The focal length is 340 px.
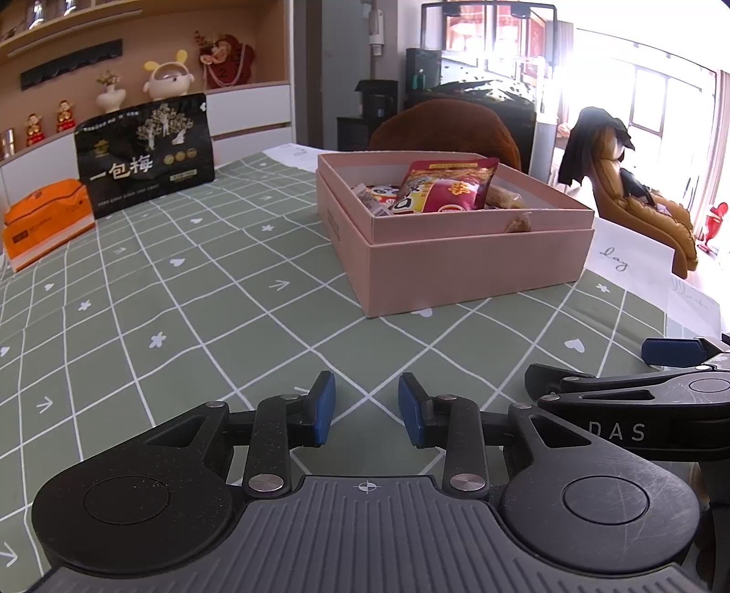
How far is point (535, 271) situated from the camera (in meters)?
0.24

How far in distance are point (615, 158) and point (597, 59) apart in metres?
2.94

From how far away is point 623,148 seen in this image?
57.77 inches

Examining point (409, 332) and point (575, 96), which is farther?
point (575, 96)

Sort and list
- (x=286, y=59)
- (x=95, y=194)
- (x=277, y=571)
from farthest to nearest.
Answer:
(x=286, y=59)
(x=95, y=194)
(x=277, y=571)

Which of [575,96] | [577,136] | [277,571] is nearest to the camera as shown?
[277,571]

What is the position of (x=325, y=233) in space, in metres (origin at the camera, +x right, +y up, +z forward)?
(-0.039, 0.066, 0.324)

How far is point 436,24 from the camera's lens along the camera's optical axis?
1.95 meters

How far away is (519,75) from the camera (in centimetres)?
168.5

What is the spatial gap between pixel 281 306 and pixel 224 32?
1664 mm

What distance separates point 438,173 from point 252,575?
1.090 ft

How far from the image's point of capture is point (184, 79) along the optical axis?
3.416 feet

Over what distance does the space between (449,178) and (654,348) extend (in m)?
0.23

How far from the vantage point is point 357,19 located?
6.758ft

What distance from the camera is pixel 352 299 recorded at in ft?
0.77

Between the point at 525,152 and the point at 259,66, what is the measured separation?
150.4cm

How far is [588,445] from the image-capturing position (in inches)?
2.54

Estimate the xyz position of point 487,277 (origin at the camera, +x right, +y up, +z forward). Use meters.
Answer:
(0.084, 0.016, 0.225)

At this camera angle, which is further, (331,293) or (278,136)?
(278,136)

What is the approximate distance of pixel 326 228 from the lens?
12.71 inches

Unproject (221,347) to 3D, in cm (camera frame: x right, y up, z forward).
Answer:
(-8.7, -2.8, 19.2)

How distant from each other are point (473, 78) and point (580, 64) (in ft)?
8.58

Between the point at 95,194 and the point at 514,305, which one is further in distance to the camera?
the point at 95,194
